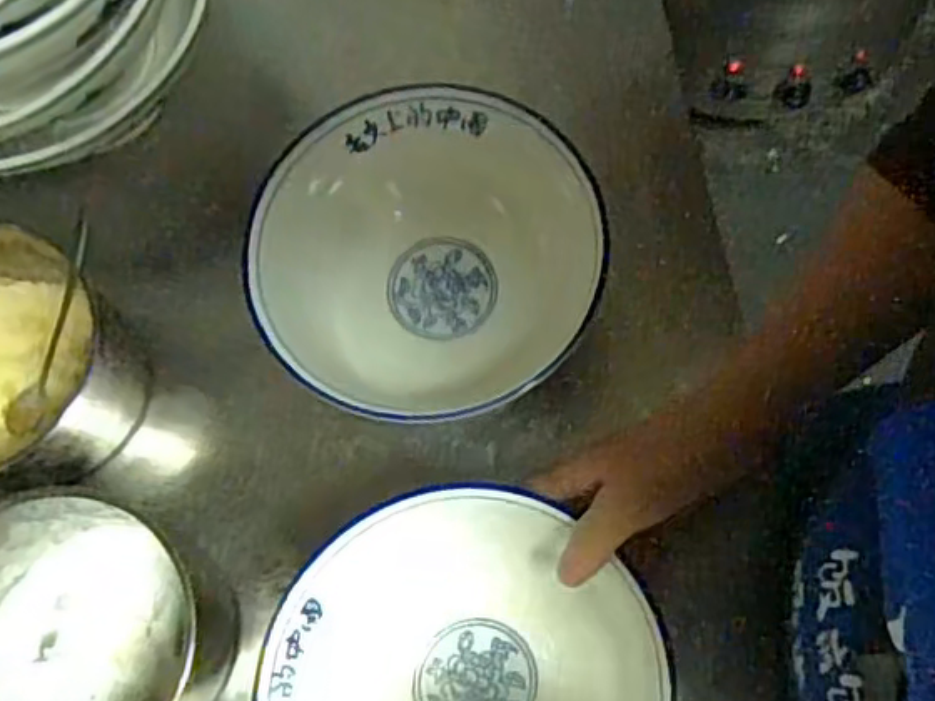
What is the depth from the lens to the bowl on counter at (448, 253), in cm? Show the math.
Opposite edges: (243, 253), (608, 253)
Actual size across the view ≈ 22.2 cm
Size in the image = 608 - 243 = 365 px
Focal length ≈ 930 px
Depth = focal length × actual size / size in the image = 930 × 22.2 / 365 = 56.6 cm
